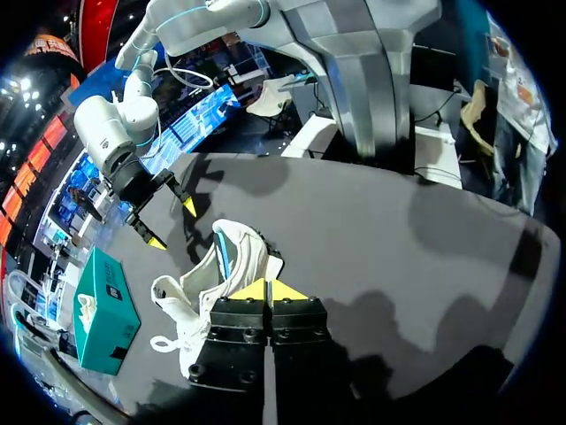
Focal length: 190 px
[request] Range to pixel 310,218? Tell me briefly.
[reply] About 34.7 cm.
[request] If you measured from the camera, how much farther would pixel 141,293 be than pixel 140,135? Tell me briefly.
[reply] Approximately 7.2 cm.
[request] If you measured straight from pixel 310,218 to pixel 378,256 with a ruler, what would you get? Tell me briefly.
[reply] Roughly 14.4 cm in a straight line.
